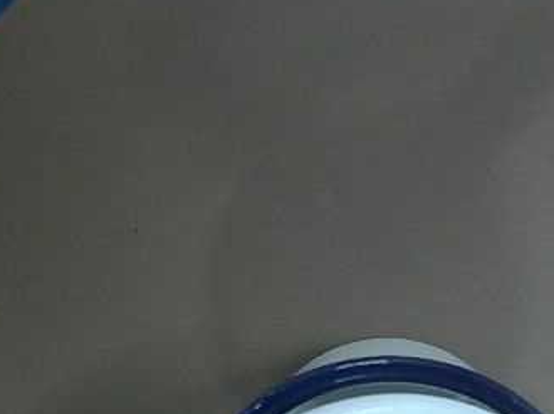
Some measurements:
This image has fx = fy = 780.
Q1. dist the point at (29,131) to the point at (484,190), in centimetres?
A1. About 17 centimetres, straight-line.

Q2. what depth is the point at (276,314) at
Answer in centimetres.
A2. It's 29 centimetres away.

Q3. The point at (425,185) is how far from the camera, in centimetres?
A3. It's about 28 centimetres away.

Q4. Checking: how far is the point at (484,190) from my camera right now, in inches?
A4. Looks like 11 inches.

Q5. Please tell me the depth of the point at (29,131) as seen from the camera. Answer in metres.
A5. It's roughly 0.31 metres from the lens.

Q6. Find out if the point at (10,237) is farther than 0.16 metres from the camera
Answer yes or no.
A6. Yes

